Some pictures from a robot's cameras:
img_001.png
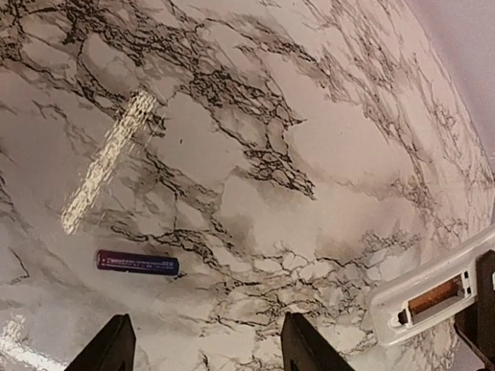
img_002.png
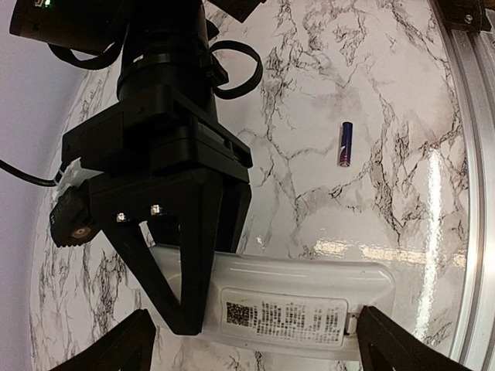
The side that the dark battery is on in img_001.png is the left.
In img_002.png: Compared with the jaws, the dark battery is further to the right in the image.
